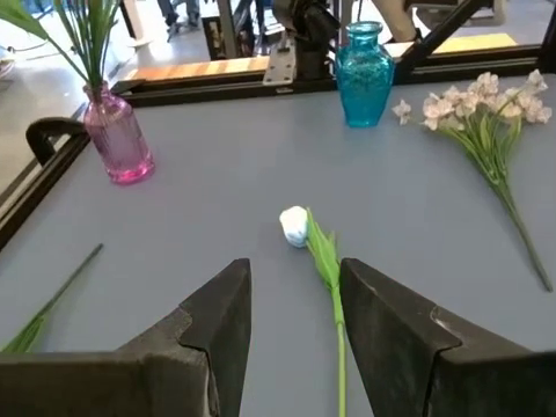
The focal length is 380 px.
Less than 20 centimetres from the camera: is that where the spot at (239, 280) is?
Yes.
Less than 20 centimetres from the camera: is that where the spot at (425, 222) is?
No.
Less than 200 centimetres from the camera: is that where the spot at (51, 71) is?
No.
